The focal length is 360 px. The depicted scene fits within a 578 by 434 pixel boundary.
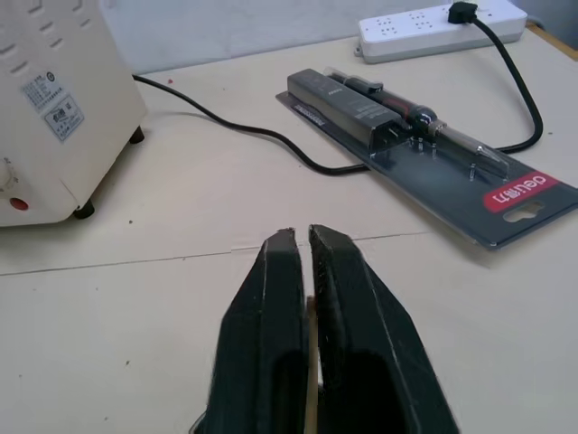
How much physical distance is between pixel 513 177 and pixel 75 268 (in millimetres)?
332

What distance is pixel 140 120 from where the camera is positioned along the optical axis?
389 mm

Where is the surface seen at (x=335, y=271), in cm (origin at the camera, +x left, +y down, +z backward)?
(-1.0, 1.1, -7.2)

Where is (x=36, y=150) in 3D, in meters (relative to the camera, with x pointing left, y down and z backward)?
(0.176, -0.047, -0.253)

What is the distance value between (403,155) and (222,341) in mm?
269

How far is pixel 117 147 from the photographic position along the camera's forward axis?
344 mm

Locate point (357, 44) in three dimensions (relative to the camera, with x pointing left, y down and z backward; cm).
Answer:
(-10.4, -24.2, -49.8)

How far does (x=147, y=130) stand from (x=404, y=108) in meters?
0.281

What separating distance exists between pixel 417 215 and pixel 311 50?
0.360 meters

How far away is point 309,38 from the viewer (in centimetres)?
52.2

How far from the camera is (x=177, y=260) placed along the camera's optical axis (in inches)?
10.19

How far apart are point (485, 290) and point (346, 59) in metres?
0.377

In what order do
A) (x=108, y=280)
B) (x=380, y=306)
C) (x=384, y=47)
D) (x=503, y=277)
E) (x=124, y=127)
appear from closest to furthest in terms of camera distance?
(x=380, y=306)
(x=503, y=277)
(x=108, y=280)
(x=124, y=127)
(x=384, y=47)

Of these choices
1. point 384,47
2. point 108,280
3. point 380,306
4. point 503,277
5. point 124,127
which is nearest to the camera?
point 380,306

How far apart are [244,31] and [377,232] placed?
410 mm

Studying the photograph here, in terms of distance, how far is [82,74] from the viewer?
30.3 centimetres

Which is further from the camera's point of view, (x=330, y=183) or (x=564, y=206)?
(x=330, y=183)

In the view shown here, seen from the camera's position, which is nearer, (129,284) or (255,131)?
(129,284)

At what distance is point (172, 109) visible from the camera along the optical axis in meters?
0.448

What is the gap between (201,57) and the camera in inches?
21.55

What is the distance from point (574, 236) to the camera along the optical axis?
0.718 feet

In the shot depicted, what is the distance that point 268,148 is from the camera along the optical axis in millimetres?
350

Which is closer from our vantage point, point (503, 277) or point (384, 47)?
point (503, 277)
